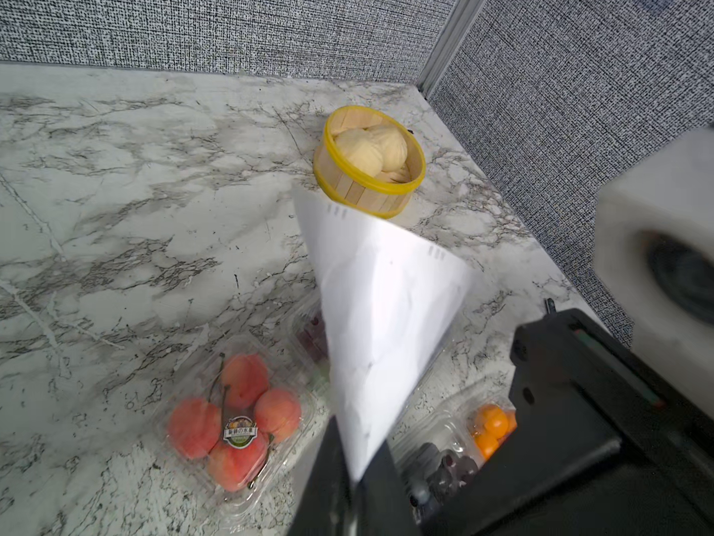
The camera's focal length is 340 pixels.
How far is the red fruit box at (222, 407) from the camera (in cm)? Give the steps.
Physical span ≈ 12.3 cm
Endpoints: (178, 370), (290, 466)
Span in pixels = √((290 - 178)² + (466 - 370)²) = 148 px
Depth = focal length × physical span / span in pixels = 340 × 12.3 / 148 = 28.3 cm
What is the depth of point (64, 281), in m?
0.298
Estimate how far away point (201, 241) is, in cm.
36.7
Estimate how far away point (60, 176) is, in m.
0.345
